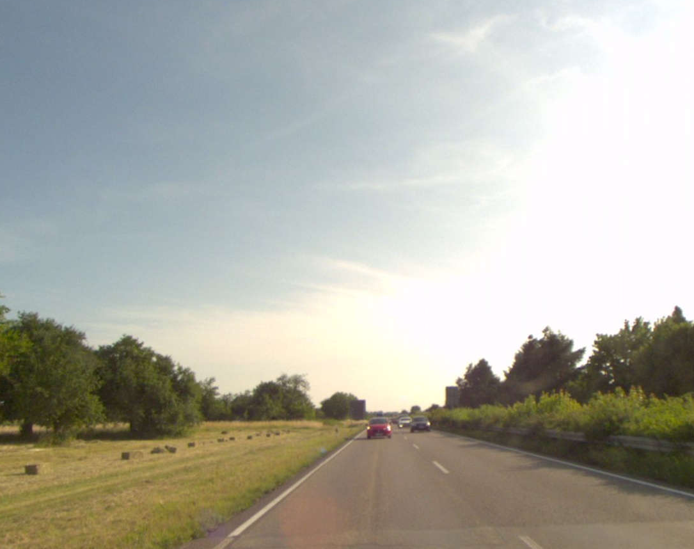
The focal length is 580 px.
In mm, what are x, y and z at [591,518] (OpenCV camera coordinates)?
(3714, 3631, 7996)

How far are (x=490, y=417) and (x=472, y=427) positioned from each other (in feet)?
17.9

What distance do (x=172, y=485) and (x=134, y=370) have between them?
147 feet

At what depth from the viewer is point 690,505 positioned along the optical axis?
8657mm

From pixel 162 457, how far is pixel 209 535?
21620 millimetres

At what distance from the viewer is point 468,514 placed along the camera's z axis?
8.67 metres

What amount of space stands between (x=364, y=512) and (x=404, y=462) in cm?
998

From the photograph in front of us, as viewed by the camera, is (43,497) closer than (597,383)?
Yes

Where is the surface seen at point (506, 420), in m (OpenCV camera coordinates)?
(8.15, 7.36, 28.19)

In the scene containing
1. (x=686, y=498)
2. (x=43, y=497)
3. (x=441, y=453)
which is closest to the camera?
(x=686, y=498)

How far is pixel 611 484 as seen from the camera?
37.6 feet

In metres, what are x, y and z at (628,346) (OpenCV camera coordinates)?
(28.59, 7.40, 57.50)

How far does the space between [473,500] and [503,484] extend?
2.47m

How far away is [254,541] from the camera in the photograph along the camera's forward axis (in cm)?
742

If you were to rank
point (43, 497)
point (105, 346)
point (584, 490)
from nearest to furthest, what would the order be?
point (584, 490) → point (43, 497) → point (105, 346)

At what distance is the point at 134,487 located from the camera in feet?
51.3

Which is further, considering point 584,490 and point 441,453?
point 441,453

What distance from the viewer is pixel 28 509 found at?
40.9ft

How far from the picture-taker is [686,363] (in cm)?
4470

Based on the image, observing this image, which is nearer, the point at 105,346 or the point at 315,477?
the point at 315,477

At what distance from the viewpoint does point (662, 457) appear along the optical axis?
40.7 feet

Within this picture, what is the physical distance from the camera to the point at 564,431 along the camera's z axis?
19.5 m

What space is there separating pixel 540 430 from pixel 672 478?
1189 centimetres
